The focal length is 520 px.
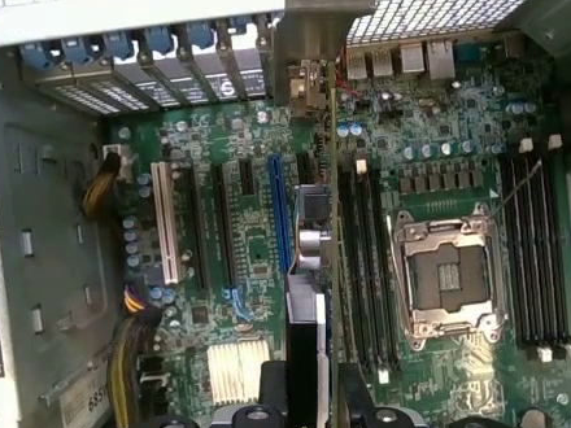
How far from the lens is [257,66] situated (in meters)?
0.291

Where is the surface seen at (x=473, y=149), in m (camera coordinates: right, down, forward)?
(0.132, -0.045, 0.364)

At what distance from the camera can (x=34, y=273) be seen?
0.830 ft

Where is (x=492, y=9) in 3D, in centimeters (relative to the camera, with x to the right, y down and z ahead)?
(11.8, -11.7, 29.6)

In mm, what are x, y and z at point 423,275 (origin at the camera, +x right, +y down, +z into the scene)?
(99, 44, 368)

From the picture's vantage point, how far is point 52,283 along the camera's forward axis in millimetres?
272

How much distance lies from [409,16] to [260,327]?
0.227m

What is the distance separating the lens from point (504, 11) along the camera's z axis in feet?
0.984

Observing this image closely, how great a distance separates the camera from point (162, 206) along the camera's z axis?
0.355 metres

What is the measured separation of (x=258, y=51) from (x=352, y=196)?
0.140 metres

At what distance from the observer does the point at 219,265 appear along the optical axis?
36.8 cm

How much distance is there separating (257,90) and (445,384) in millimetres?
249

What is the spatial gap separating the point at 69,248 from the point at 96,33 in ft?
0.436

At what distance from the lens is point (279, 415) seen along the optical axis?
4.63 inches

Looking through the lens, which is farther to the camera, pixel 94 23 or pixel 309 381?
pixel 94 23

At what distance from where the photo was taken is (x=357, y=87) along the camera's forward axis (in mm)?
364

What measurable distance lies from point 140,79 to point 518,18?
0.226 metres

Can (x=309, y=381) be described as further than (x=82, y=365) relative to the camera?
No

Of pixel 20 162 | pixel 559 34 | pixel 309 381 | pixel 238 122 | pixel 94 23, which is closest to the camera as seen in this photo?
pixel 309 381

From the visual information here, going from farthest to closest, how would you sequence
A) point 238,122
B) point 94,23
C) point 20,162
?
1. point 238,122
2. point 20,162
3. point 94,23

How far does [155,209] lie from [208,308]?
80mm

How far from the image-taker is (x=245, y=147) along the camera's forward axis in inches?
14.43

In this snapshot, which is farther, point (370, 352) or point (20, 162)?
point (370, 352)
